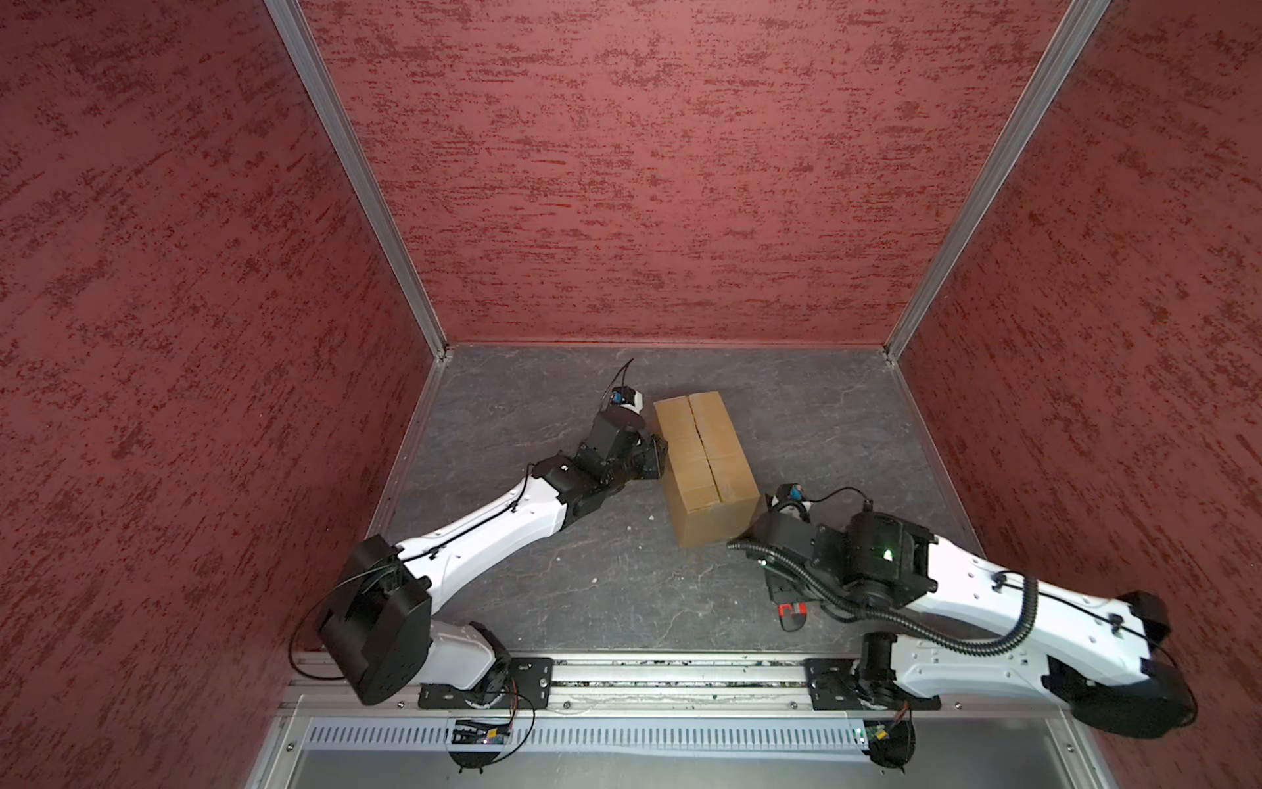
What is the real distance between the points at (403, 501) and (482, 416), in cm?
23.7
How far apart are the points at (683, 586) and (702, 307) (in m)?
0.639
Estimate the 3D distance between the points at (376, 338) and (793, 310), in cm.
95.0
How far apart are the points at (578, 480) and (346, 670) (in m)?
0.284
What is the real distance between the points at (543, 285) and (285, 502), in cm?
64.8
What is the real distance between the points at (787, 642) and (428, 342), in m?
1.057
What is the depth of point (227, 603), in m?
0.637
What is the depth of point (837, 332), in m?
1.240
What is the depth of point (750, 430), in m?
1.072
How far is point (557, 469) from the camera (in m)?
0.601
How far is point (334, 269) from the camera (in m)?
0.853
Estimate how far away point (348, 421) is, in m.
0.897
